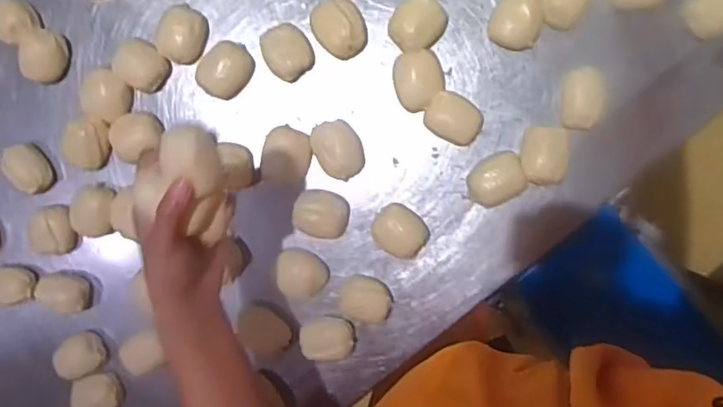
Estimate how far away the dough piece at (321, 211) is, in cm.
61.0
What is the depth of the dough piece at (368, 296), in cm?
61.4
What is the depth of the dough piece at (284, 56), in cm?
60.0
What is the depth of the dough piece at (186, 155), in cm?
41.0
